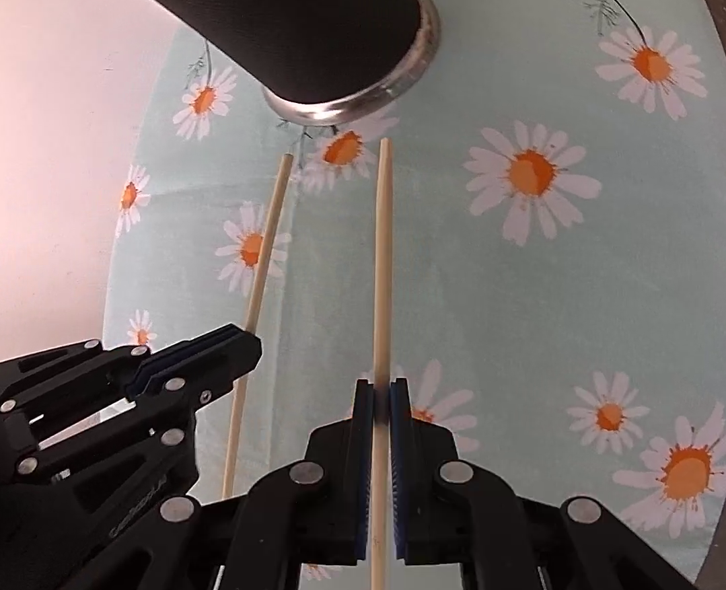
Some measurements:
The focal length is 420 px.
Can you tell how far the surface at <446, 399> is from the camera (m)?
Close to 0.183 metres.
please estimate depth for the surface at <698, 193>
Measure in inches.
Close to 5.5 inches.
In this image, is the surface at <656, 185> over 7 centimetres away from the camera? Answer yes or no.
Yes.
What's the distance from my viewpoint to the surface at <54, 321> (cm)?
115.1 centimetres, roughly.
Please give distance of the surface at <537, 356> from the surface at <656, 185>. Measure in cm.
9.9 centimetres or so.
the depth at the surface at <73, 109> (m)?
Its depth is about 1.059 metres.
